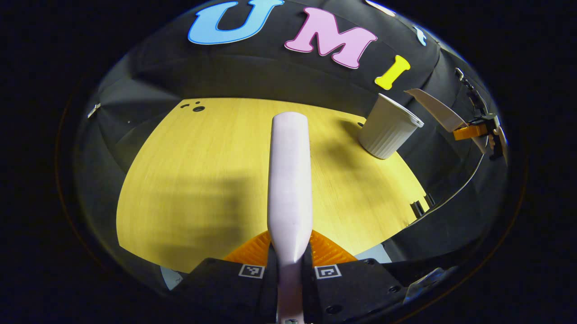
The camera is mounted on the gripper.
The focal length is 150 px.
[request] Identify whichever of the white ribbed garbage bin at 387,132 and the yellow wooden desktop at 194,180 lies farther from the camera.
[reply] white ribbed garbage bin
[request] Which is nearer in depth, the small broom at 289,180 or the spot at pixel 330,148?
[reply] small broom at 289,180
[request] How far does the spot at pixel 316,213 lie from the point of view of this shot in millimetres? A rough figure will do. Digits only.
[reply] 316
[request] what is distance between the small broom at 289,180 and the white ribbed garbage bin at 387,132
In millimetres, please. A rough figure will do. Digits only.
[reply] 518
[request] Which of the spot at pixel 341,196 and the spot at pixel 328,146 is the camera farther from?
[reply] spot at pixel 328,146
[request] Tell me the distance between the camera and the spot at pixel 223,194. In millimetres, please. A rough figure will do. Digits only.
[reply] 298
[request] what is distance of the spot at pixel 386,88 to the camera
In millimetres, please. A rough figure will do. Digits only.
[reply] 583
